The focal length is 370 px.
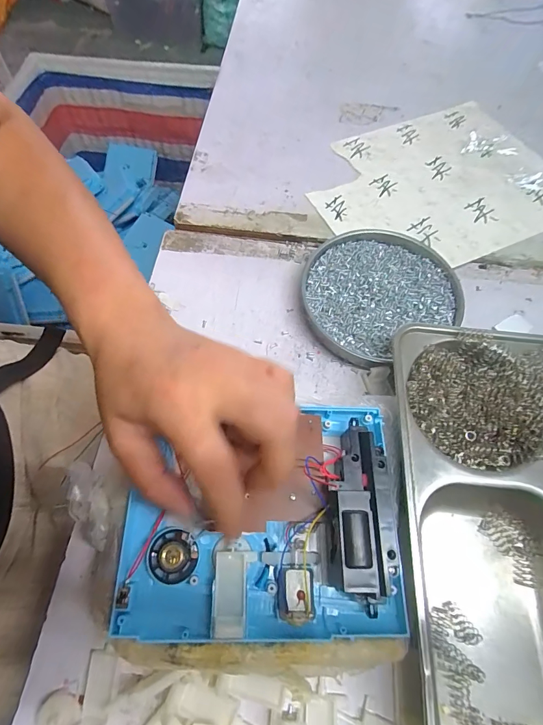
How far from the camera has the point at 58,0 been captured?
1829 mm

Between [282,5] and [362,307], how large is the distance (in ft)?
1.895

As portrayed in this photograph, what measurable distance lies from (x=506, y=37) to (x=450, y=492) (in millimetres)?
688

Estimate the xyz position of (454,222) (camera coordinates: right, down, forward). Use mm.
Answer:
(186, -142, 387)

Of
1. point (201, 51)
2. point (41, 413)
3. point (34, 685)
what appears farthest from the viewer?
point (201, 51)

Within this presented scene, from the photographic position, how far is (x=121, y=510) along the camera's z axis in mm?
229

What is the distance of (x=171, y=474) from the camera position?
0.646 feet

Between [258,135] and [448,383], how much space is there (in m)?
0.358

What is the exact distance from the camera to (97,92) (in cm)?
100.6

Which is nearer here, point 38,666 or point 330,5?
point 38,666

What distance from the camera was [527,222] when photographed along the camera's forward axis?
1.293ft

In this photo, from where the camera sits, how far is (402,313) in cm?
33.9

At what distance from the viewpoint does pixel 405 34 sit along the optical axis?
582 mm

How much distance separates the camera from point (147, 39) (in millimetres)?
1723

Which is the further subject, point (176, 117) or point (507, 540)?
point (176, 117)

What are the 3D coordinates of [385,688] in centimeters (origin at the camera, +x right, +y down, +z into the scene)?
(6.8, 19.6, 22.8)

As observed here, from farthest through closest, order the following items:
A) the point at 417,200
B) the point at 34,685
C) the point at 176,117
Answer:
the point at 176,117
the point at 417,200
the point at 34,685

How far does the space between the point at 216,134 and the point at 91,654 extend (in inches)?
19.70

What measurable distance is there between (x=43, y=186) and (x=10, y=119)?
5.8cm

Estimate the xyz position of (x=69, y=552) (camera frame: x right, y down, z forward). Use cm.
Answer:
(-13.6, 12.8, 24.9)

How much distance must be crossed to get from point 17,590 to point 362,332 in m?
0.354

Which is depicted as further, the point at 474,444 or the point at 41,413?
the point at 41,413

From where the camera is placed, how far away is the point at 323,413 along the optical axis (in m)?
0.262
